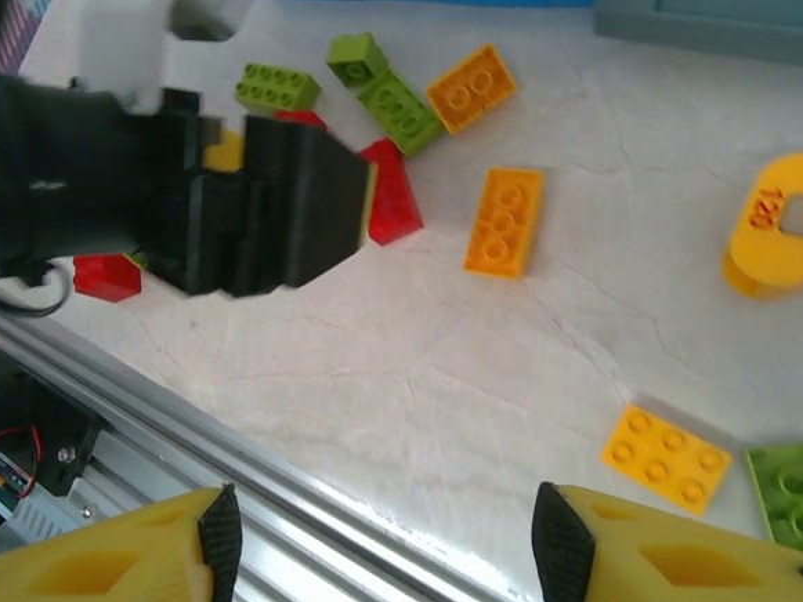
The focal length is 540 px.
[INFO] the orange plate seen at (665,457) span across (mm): 31
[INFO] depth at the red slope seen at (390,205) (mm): 342
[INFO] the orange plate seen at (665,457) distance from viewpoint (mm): 249
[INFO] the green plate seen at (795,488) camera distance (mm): 227
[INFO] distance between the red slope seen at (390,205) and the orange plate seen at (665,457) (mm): 206
